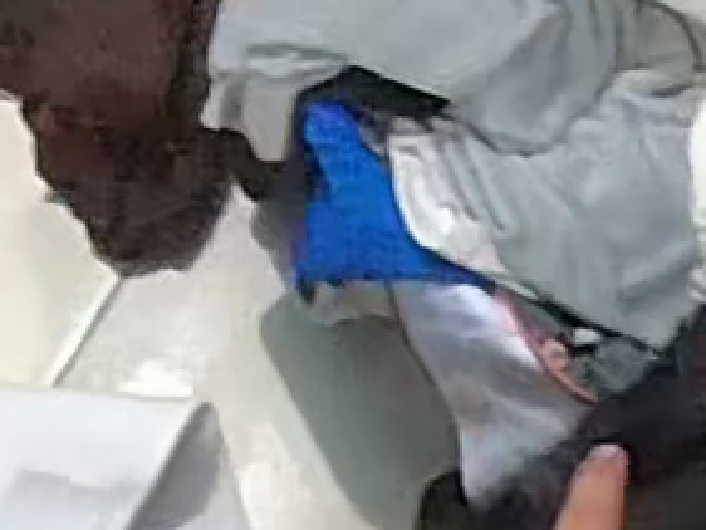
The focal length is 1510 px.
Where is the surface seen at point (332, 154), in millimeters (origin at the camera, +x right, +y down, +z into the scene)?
(-10, -56, 765)

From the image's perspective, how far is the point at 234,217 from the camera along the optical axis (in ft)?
3.616

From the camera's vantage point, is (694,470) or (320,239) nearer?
(694,470)

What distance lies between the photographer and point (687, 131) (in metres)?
0.765

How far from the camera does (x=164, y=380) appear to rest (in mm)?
1076

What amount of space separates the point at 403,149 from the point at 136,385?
38.6 cm

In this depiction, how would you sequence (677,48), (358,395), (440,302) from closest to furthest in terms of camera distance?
1. (440,302)
2. (677,48)
3. (358,395)

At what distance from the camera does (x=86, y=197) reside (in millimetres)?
1106

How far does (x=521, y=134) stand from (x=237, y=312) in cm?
36.9

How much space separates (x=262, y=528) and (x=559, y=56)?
419mm

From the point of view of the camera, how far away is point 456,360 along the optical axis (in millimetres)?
735

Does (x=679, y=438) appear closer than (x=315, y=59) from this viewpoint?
Yes

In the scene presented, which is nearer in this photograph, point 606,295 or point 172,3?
point 606,295

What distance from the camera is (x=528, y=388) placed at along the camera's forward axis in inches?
27.98

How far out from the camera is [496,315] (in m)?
0.716

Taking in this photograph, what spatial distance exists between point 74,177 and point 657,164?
49.3cm

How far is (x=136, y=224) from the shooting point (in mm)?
1100

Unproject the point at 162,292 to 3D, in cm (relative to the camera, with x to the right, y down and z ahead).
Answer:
(-13.6, 1.9, 109.7)

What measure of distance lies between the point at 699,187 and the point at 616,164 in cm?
4.6

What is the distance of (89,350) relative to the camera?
1087 mm

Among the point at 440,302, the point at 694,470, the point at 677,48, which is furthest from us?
the point at 677,48

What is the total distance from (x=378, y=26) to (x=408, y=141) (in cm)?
6.0

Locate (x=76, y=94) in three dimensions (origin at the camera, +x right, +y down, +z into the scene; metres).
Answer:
(-0.196, -0.122, 1.092)
